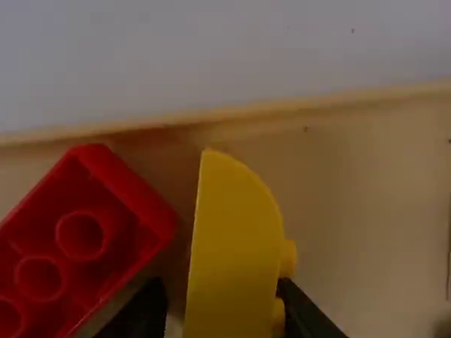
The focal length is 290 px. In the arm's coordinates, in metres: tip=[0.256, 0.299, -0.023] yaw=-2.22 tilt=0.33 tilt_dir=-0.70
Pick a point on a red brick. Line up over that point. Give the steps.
Red brick: at (76, 248)
Going straight down, the gripper lands at: (218, 289)
Error right in the picture ~ -0.037 m
Error up in the picture ~ 0.021 m
Picture right, in the arm's axes = (cos(yaw), sin(yaw)) = (cos(-2.22), sin(-2.22)) = (-0.605, -0.797)
Picture up, in the arm's axes = (-sin(yaw), cos(yaw)) = (0.797, -0.605)
Move = error right * picture right + error up * picture up = -0.037 * (-0.605, -0.797) + 0.021 * (0.797, -0.605) = (0.039, 0.017) m
New position = tip + move = (0.256, 0.299) + (0.039, 0.017) = (0.295, 0.316) m
Length of the move = sqrt(0.039**2 + 0.017**2) = 0.043 m
Lined up before the move (within 0.02 m)? 0.043 >= 0.02, so no
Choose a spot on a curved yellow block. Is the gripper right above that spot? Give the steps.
Curved yellow block: at (232, 264)
Going straight down, the gripper lands at: (218, 289)
Error right in the picture ~ 0.003 m
Error up in the picture ~ 0.020 m
Picture right, in the arm's axes = (cos(yaw), sin(yaw)) = (cos(-2.22), sin(-2.22)) = (-0.605, -0.797)
Picture up, in the arm's axes = (-sin(yaw), cos(yaw)) = (0.797, -0.605)
Move = error right * picture right + error up * picture up = 0.003 * (-0.605, -0.797) + 0.020 * (0.797, -0.605) = (0.014, -0.014) m
New position = tip + move = (0.256, 0.299) + (0.014, -0.014) = (0.270, 0.285) m
Length of the move = sqrt(0.014**2 + (-0.014)**2) = 0.01980 m
Lined up (within 0.02 m)? 0.01980 < 0.02, so yes
